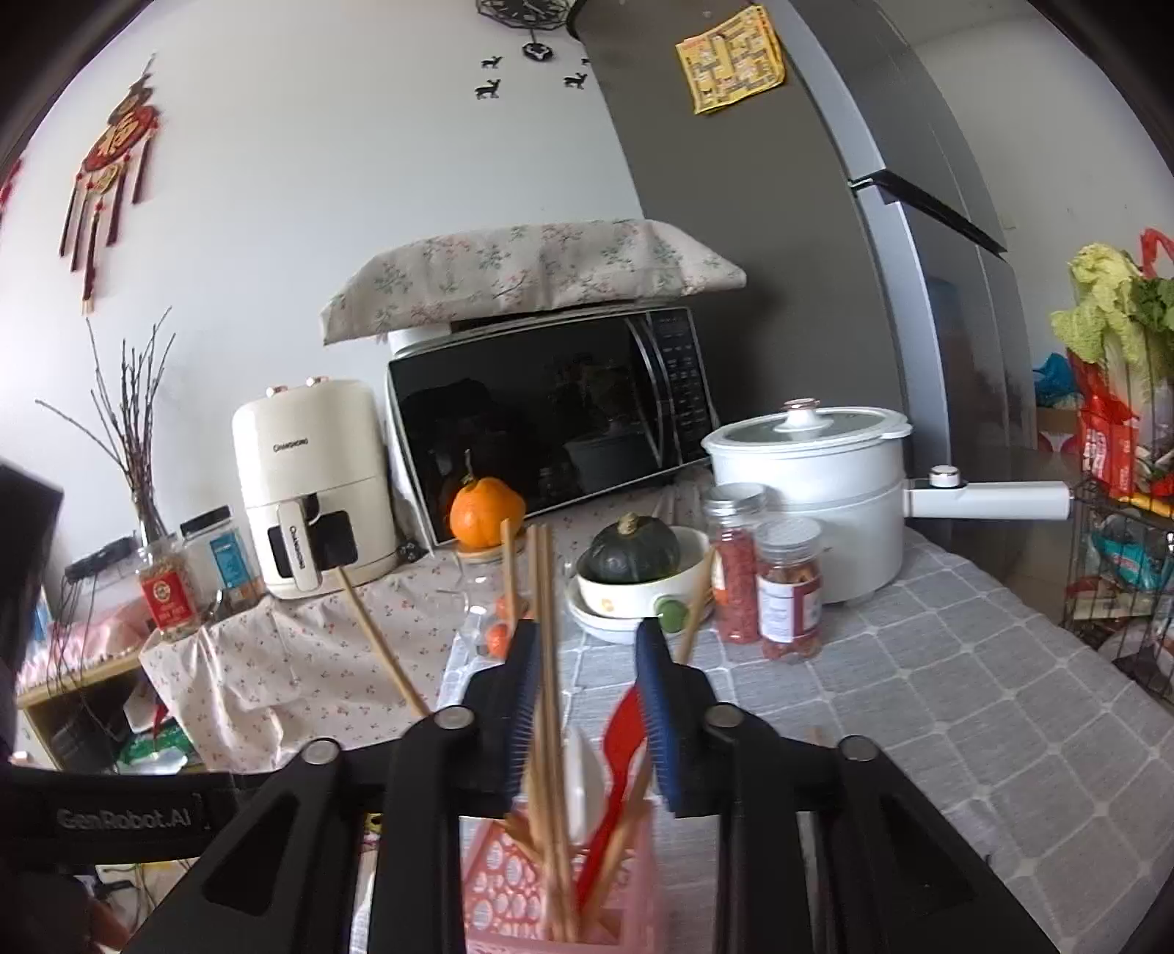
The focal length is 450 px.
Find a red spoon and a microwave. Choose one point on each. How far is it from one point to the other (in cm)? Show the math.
Red spoon: pixel (625, 730), depth ~ 16.1 cm
Microwave: pixel (577, 405), depth ~ 59.6 cm
Difference across the image ~ 23.4 cm
Depth difference = 59.6 - 16.1 = 43.5 cm
Total distance = sqrt(difference across the image**2 + depth difference**2) = sqrt(23.4**2 + 43.5**2) = 49.4 cm
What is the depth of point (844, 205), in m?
0.467
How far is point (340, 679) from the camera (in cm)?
53.9
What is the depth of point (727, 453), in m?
0.426
